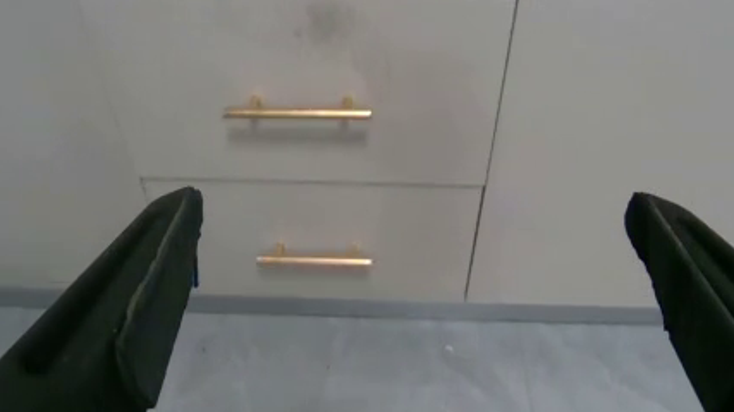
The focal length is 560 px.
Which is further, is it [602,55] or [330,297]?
[330,297]

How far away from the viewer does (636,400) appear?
2.589 feet

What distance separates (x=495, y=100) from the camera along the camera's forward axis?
604 millimetres

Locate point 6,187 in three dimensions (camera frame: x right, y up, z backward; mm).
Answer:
(-460, 23, -724)

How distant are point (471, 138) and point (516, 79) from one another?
84 mm

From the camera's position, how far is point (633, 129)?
2.057 feet

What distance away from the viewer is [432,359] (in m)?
0.831

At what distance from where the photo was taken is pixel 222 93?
61.1 cm

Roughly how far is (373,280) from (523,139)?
31.7 centimetres

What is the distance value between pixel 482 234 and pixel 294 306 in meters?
0.329

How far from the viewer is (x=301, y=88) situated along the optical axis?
23.69 inches

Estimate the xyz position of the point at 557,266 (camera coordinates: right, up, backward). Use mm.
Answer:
(270, -86, -792)

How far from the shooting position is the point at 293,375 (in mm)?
807

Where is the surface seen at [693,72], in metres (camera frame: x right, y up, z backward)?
(0.338, 0.138, -0.578)

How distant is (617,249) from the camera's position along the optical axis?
2.502ft

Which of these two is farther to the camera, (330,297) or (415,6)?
(330,297)

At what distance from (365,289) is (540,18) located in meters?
0.472

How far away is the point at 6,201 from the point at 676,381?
0.969 metres

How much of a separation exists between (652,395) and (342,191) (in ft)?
1.765

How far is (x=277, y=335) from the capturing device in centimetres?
85.7

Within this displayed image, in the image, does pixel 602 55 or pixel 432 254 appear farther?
pixel 432 254
